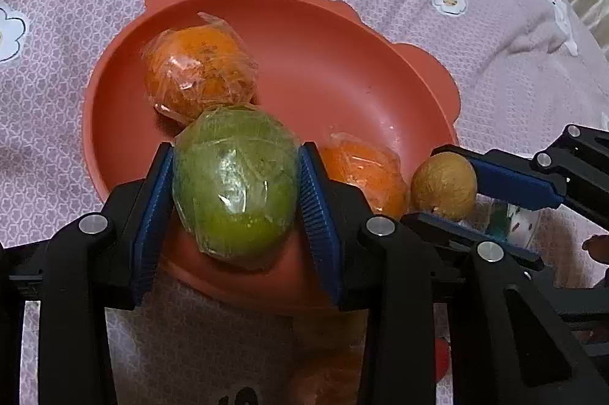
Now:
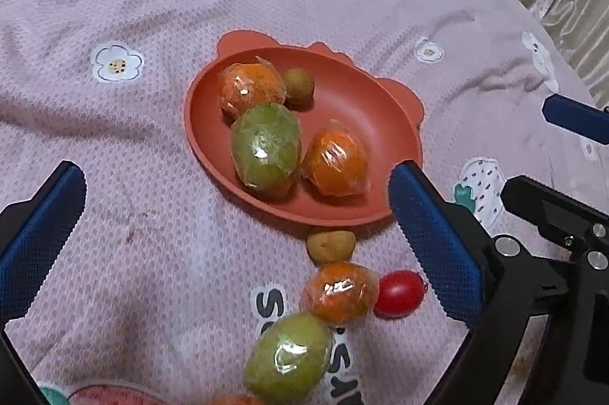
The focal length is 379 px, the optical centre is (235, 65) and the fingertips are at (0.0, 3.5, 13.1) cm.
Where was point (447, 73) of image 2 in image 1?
[473, 31]
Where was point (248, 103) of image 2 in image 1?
[197, 103]
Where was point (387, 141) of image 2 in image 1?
[412, 142]
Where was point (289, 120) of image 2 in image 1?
[278, 131]
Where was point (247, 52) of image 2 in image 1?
[191, 3]
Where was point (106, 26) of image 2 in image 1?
out of view
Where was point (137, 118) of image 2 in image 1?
[3, 139]
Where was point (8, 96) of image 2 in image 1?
out of view
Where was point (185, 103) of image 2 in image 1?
[86, 102]
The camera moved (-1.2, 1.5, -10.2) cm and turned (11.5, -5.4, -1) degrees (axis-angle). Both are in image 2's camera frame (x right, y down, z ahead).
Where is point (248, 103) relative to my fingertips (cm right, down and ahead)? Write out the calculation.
Match in image 1: (197, 103)
Lens distortion: small
Corrected for the turn = (197, 103) rotated by (-11.5, 5.4, 1) degrees = (231, 182)
Parallax in y = 182 − 103 = 79 px
Pixels from centre = 182 − 65 = 117 px
Depth = (focal length × move down − pixels from centre × move ahead) / parallax = (379 × 1.5 − 117 × (-10.2)) / 79 = (568.5 − (-1193.4)) / 79 = 1761.9 / 79 = 22.3 cm
Right of the camera = (x − centre x) × depth / focal length = (248 − 235) × 22.3 / 379 = 0.8 cm
Down from the camera = (y − centre y) × depth / focal length = (103 − 65) × 22.3 / 379 = 2.2 cm
Offset = (right, down, depth) − fingertips = (0.8, 2.2, 22.3) − (0.0, 3.5, 13.1) = (0.8, -1.3, 9.2) cm
Would the fingertips close on that exact spot? no
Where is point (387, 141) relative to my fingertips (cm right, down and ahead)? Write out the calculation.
Match in image 1: (412, 142)
Lens distortion: large, but it has little effect on this depth
Corrected for the turn = (412, 142) rotated by (-11.5, 5.4, 1) degrees = (470, 236)
Parallax in y = 236 − 141 = 95 px
Pixels from centre = 236 − 65 = 171 px
Depth = (focal length × move down − pixels from centre × move ahead) / parallax = (379 × 1.5 − 171 × (-10.2)) / 95 = (568.5 − (-1744.2)) / 95 = 2312.7 / 95 = 24.3 cm
Right of the camera ≈ 10.5 cm
Down from the camera ≈ 5.3 cm
Offset = (right, down, depth) − fingertips = (10.5, 5.3, 24.3) − (0.0, 3.5, 13.1) = (10.5, 1.8, 11.2) cm
Would the fingertips close on that exact spot? no
